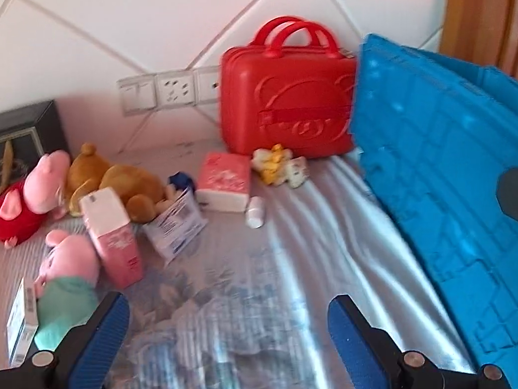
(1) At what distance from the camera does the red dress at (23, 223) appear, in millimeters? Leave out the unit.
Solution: 427
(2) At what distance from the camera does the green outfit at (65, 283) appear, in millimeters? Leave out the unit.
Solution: 322
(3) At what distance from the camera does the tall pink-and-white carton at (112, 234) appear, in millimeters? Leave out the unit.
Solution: 344
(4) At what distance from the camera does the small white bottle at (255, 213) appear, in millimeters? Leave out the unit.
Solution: 487
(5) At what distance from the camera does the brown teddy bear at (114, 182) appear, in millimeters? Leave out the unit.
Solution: 430
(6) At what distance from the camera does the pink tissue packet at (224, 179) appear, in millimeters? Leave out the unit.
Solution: 504
